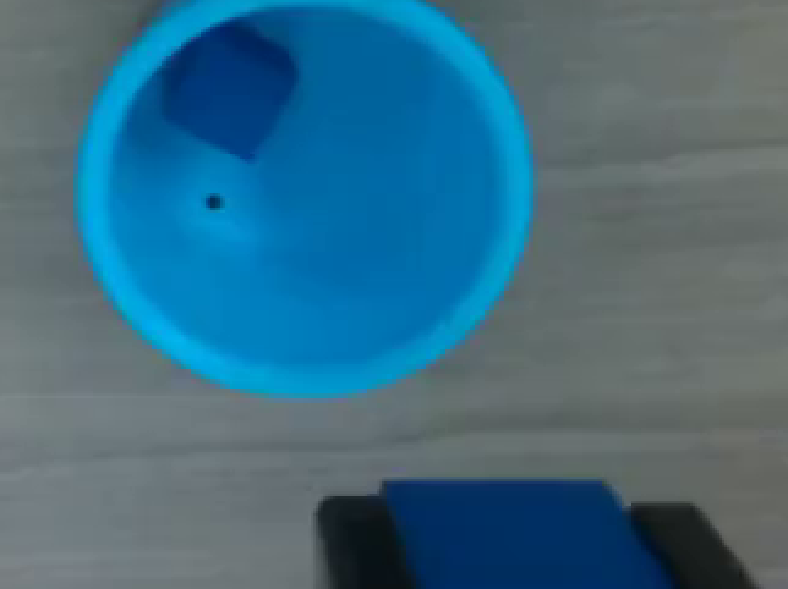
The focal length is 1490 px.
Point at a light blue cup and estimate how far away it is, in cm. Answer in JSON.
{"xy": [316, 265], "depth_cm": 39.0}
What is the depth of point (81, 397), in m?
0.424
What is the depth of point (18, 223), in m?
0.409
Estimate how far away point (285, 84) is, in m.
0.364
